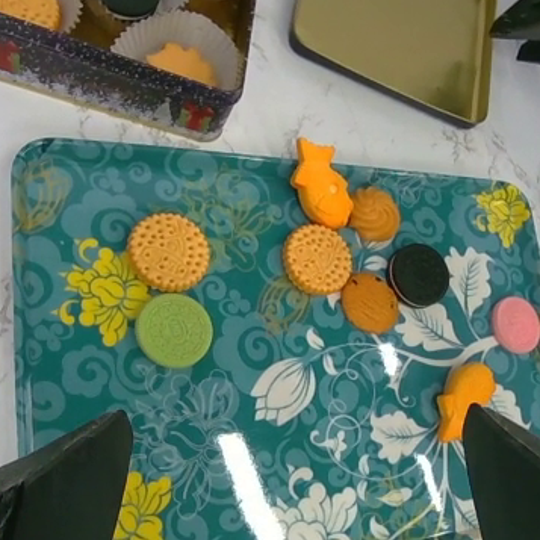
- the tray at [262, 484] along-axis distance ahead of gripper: 83 mm
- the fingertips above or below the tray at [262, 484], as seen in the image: Above
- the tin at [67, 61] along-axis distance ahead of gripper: 249 mm
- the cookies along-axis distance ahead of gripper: 211 mm
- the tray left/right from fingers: Left 21 mm
